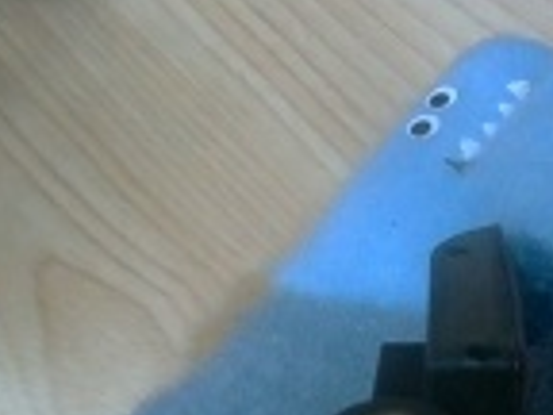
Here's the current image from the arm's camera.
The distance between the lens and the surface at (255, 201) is 16.0 centimetres.
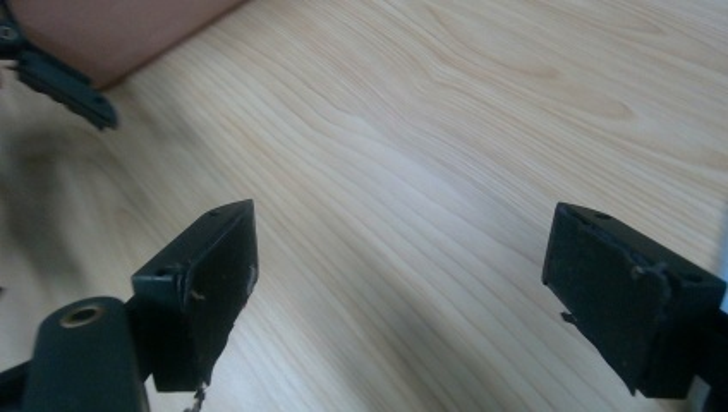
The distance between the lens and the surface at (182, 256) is 6.9 centimetres.
